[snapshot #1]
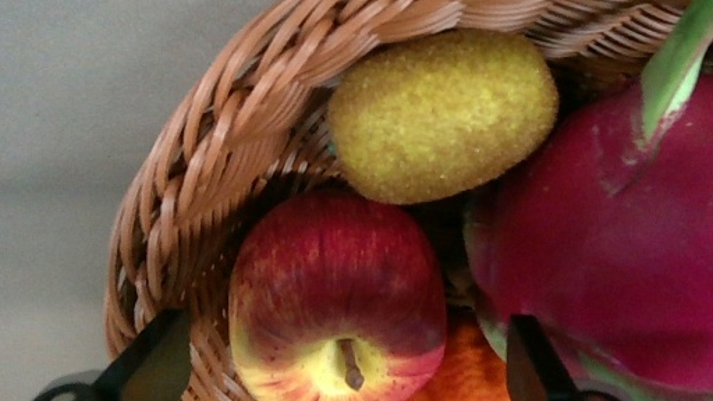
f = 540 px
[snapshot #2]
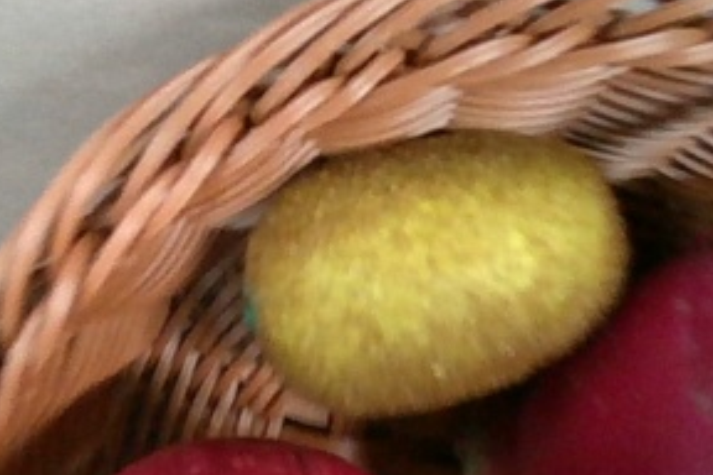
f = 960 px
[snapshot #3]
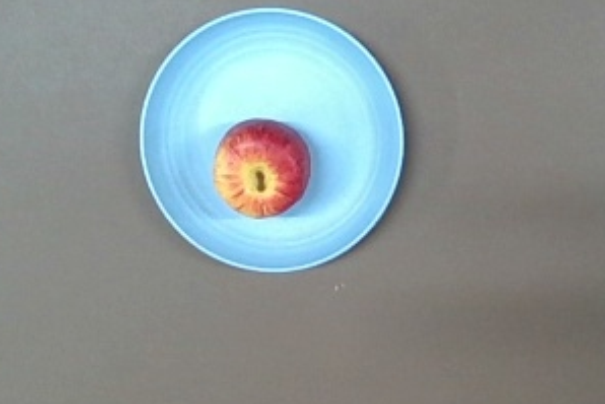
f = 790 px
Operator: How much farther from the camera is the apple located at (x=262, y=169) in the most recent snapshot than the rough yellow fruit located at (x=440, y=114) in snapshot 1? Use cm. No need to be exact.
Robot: 42 cm.
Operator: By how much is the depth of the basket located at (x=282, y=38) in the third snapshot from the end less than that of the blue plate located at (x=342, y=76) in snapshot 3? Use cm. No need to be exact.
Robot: 47 cm.
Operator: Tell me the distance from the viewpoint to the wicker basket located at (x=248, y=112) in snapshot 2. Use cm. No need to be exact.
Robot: Approx. 14 cm.
